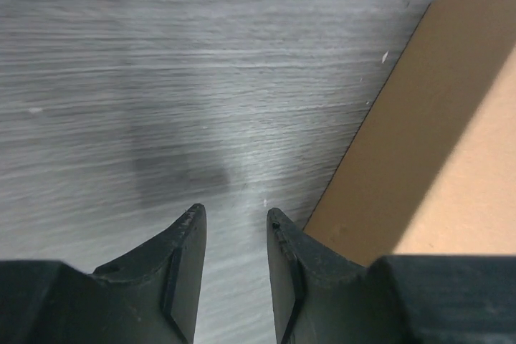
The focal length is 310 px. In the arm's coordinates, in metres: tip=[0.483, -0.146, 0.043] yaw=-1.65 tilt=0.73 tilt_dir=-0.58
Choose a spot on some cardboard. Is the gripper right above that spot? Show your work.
Cardboard: at (435, 191)
Going straight down, the gripper lands at: (219, 197)
Error right in the image ≈ 0.081 m
Error up in the image ≈ 0.011 m
Image right, in the arm's axes = (cos(yaw), sin(yaw)) = (cos(-1.65), sin(-1.65)) = (-0.079, -0.997)
Image up, in the arm's axes = (-sin(yaw), cos(yaw)) = (0.997, -0.079)
Move = error right × image right + error up × image up = 0.081 × (-0.079, -0.997) + 0.011 × (0.997, -0.079) = (0.005, -0.082) m
New position = tip + move = (0.483, -0.146) + (0.005, -0.082) = (0.488, -0.228) m
Distance to move = √(0.005² + (-0.082)²) = 0.082 m
Lined up (within 0.02 m)? 0.082 ≥ 0.02, so no
